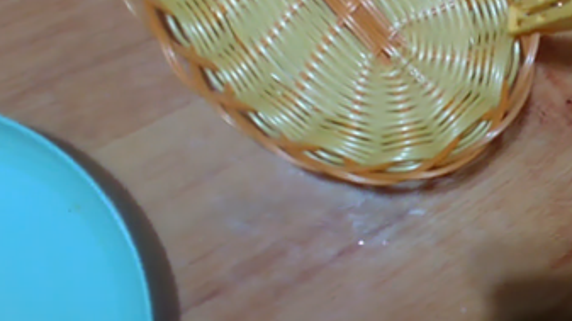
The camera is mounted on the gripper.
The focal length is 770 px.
> how far is the spot at pixel [306, 182] from the spot at pixel [416, 233] in real life
Measure in inches. Just the number.
2.2
> Range to the spot at pixel [95, 4]? Measure in inches. Just the number.
14.6
> depth from camera for the spot at pixel [416, 233]
Measure in inches. Just the number.
13.6
> Can you tell how far the spot at pixel [46, 138] is from the camera? Measure in inches. Just the number.
14.7
> What depth would a depth sensor at the camera report for the spot at pixel [228, 185]? Measure in inches. Just the number.
14.1
> Is the spot at pixel [187, 279] more than 23 inches from where the picture was taken? True or false?
False.
